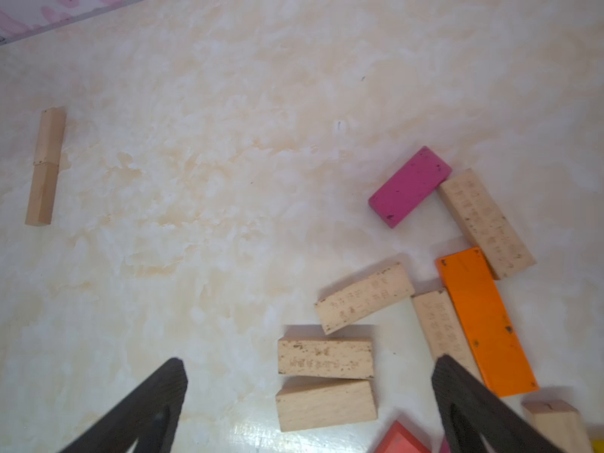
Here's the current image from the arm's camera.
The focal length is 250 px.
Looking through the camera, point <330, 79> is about 254 millimeters away.
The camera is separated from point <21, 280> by 329 millimeters.
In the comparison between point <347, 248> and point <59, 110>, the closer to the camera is point <347, 248>.
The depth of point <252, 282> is 240 millimeters.
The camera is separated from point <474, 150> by 205 millimeters.
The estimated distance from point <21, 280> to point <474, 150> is 530 millimeters.
